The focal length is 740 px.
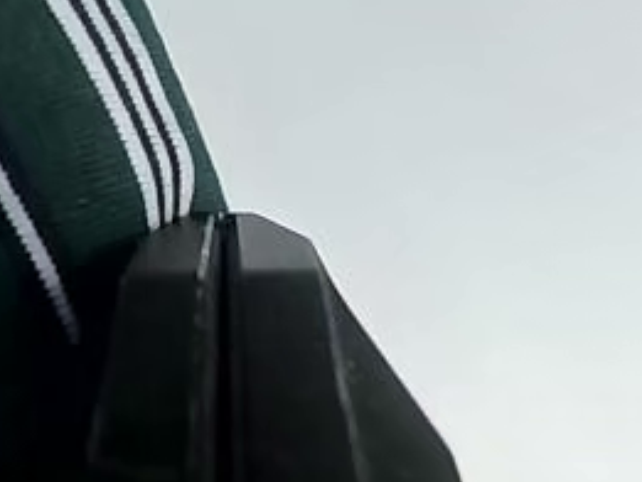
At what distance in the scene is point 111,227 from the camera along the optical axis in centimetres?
8.9

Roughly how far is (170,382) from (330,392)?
13 millimetres

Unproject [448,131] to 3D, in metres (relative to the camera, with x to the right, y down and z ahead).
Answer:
(0.024, -0.021, 0.146)

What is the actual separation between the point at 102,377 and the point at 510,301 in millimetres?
92

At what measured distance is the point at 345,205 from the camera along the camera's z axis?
123 millimetres

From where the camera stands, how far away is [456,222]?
0.138m

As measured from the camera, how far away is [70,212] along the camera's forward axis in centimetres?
8.8

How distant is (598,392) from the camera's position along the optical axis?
0.139 meters

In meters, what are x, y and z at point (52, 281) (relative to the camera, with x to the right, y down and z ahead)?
(-0.032, 0.005, 0.085)

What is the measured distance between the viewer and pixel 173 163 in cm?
10.0

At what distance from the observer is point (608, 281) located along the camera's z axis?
151 millimetres

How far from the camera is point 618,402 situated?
14.0 centimetres

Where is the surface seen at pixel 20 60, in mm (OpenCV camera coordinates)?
(-39, -24, 93)

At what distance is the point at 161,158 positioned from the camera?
0.099m
